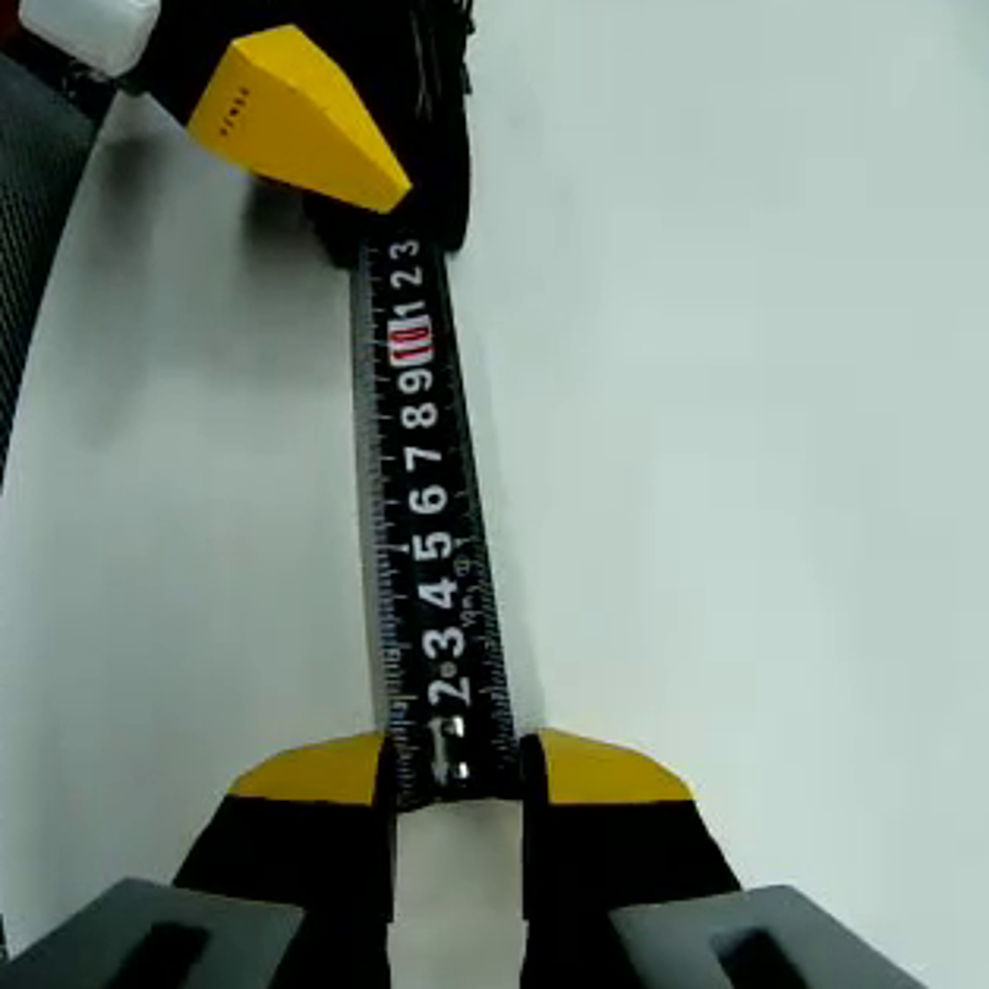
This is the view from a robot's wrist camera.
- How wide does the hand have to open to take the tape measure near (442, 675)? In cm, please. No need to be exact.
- 2cm or so.
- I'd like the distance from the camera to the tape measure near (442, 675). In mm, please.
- Somewhere near 110mm.
